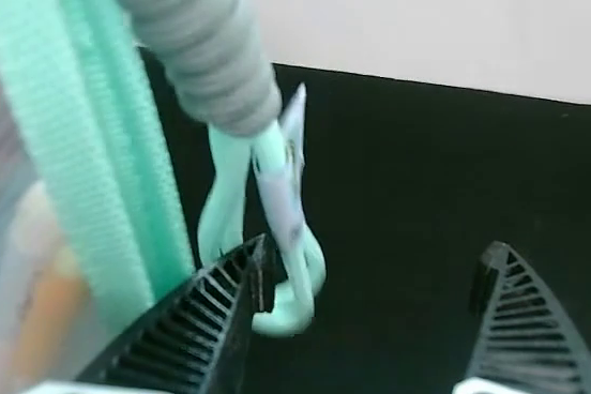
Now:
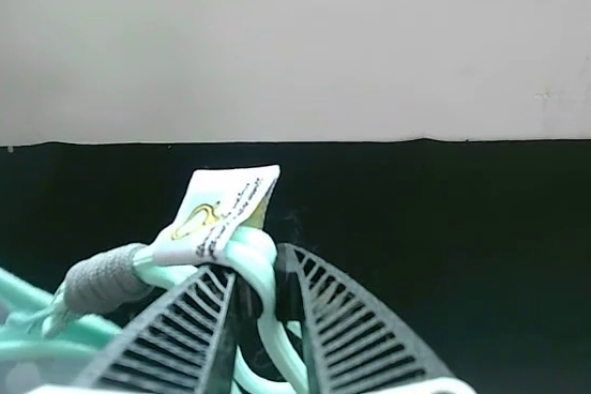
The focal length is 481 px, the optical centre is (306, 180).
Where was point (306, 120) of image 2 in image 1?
[447, 49]
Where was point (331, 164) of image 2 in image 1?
[474, 120]
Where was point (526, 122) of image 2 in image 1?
out of view
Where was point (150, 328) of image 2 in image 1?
on the gripper
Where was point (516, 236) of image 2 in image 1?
out of view
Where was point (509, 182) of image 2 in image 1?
out of view
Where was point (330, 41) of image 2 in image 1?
out of view
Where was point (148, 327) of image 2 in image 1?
on the gripper
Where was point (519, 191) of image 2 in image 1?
out of view
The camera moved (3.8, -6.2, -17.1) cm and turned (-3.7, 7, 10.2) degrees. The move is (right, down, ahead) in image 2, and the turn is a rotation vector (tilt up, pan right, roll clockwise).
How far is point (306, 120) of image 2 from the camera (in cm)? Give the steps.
Match in image 1: (447, 49)
Lens distortion: small
With the camera's turn undone = (447, 49) rotated by (3.7, -7, -10.2) degrees = (360, 1)
Parallax in y = 1 − 120 = -119 px
Pixels from centre = 1 − 180 = -179 px
Depth = (focal length × move down − pixels from centre × move ahead) / parallax = (481 × (-6.2) − (-179) × (-17.1)) / (-119) = (-2982.2 − 3060.9) / (-119) = -6043.1 / (-119) = 50.8 cm
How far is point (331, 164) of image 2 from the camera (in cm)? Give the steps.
Match in image 1: (474, 120)
Lens distortion: small
With the camera's turn undone = (474, 120) rotated by (3.7, -7, -10.2) degrees = (397, 68)
Parallax in y = 68 − 164 = -96 px
Pixels from centre = 68 − 180 = -112 px
Depth = (focal length × move down − pixels from centre × move ahead) / parallax = (481 × (-6.2) − (-112) × (-17.1)) / (-96) = (-2982.2 − 1915.2) / (-96) = -4897.4 / (-96) = 51.0 cm
